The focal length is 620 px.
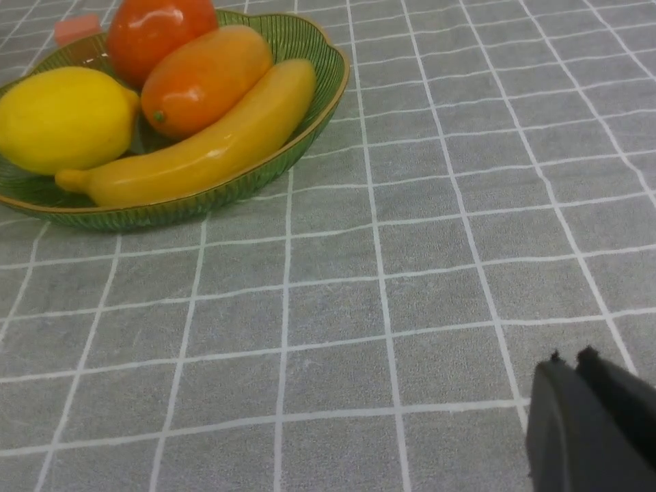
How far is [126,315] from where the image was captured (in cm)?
31.1

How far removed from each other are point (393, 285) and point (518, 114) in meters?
0.169

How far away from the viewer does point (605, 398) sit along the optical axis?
0.314ft

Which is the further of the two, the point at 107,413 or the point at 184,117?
the point at 184,117

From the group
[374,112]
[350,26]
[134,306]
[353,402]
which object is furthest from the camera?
[350,26]

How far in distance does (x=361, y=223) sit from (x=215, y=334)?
0.101 metres

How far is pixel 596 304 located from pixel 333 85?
0.730ft

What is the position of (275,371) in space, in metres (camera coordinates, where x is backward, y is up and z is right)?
(-0.271, -0.055, -0.023)

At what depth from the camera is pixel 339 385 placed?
0.858ft

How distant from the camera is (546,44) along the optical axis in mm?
465

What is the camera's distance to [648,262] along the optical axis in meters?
0.289

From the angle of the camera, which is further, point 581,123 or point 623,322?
point 581,123

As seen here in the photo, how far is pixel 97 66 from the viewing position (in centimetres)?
46.7

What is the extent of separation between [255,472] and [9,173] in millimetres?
260

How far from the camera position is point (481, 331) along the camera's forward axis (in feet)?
0.892

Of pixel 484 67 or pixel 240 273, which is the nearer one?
pixel 240 273

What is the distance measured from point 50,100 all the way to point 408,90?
0.233 meters

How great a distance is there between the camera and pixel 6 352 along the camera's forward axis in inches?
11.96

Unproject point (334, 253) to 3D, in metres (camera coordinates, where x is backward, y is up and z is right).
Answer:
(-0.324, -0.004, 0.003)

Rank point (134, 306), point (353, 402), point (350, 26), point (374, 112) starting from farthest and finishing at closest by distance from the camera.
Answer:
point (350, 26), point (374, 112), point (134, 306), point (353, 402)

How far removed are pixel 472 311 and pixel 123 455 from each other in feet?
0.528

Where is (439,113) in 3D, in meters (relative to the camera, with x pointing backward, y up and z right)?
(-0.414, 0.088, 0.074)

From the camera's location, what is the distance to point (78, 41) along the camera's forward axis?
0.469 m
